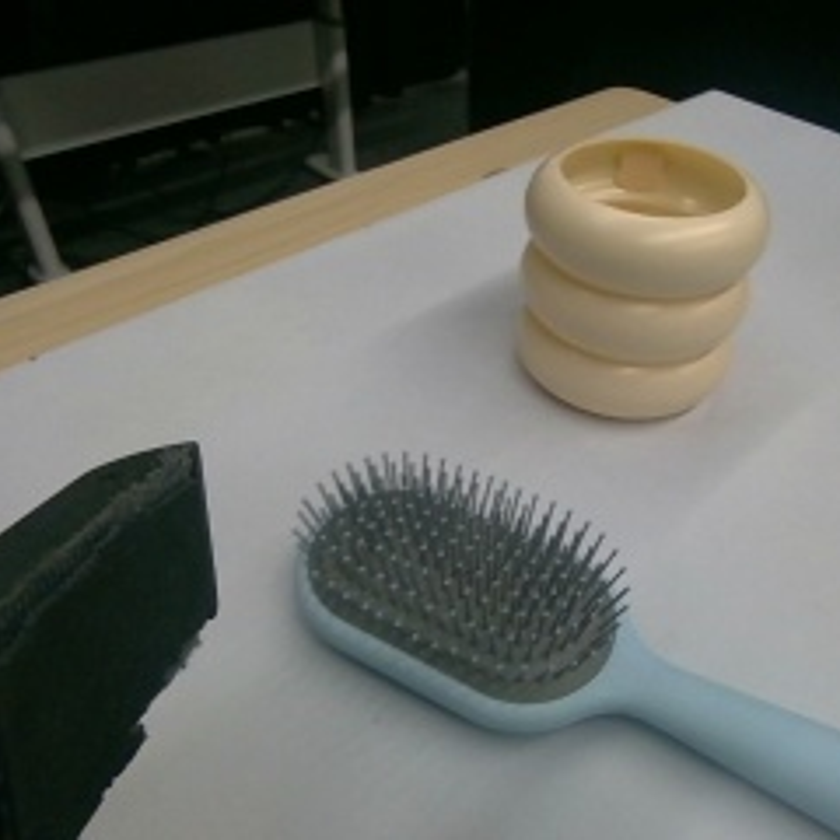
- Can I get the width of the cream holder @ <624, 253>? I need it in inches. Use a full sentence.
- To grasp the cream holder @ <624, 253>, the gripper must open about 3.7in.
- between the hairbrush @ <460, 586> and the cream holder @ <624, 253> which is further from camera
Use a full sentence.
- Comparing how far the hairbrush @ <460, 586> and the cream holder @ <624, 253> are from the camera, the farther is the cream holder.
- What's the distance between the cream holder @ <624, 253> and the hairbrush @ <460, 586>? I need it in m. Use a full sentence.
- The actual distance between the cream holder @ <624, 253> and the hairbrush @ <460, 586> is close to 0.139m.
